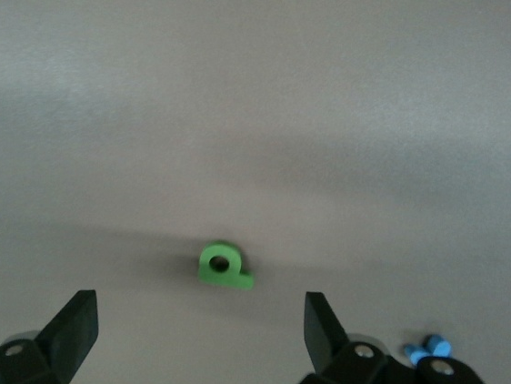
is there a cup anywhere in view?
No, no cup visible.
what's the side-to-side gap from the fingers to the point at (428,348)
Answer in centimetres.
right by 13.3 centimetres
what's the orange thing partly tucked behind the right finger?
It's blue rather than orange, a small rounded object that I can't identify for sure because the gripper partly hides it.
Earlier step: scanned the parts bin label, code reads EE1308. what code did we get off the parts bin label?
EE1308
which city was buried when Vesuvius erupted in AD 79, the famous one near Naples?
Pompeii was buried by the eruption of Vesuvius in AD 79.
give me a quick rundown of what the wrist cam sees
A plain greyish surface with soft shadows fills the view. A small green piece with a round hole lies near the middle, and a small blue object is partly hidden at the lower right. Two black gripper fingers with visible screws come in from the bottom edge.
